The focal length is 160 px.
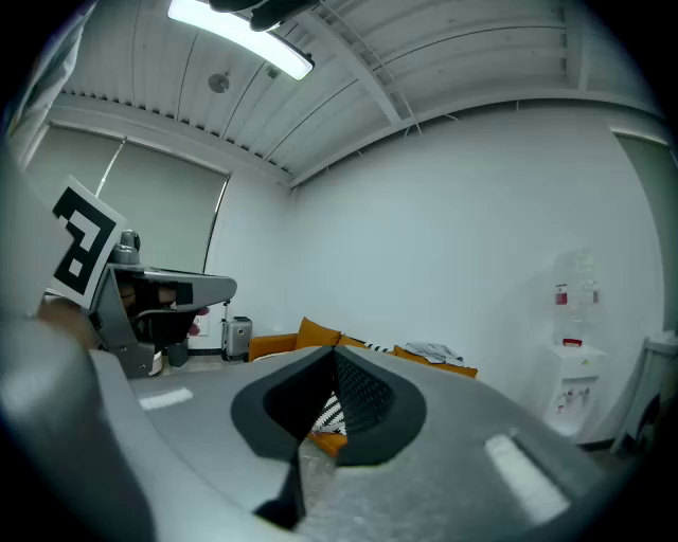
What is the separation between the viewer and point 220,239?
177.4cm

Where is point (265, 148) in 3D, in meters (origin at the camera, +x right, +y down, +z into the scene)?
(-0.998, -1.713, 1.840)

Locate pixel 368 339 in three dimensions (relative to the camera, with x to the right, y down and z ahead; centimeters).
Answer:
(26.3, 57.3, 123.8)

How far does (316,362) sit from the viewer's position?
8.6cm

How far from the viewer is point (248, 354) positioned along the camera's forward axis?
1.70m

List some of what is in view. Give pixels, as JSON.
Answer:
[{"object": "blanket", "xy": [331, 412]}]

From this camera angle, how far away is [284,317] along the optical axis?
2.11 meters

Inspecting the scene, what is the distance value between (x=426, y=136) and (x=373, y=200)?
0.83 m

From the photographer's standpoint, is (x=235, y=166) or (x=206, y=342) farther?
(x=235, y=166)

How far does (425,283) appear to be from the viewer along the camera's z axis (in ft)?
3.37

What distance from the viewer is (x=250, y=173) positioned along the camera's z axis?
202.2 cm

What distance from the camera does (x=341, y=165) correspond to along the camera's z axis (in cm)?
184.6

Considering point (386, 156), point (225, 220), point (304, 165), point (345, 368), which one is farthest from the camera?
point (304, 165)

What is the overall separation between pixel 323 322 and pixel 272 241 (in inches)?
55.97

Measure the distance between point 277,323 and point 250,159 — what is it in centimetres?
246.0

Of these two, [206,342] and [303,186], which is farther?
[303,186]

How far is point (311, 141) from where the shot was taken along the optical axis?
5.541ft

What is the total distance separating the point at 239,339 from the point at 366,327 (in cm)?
147.0
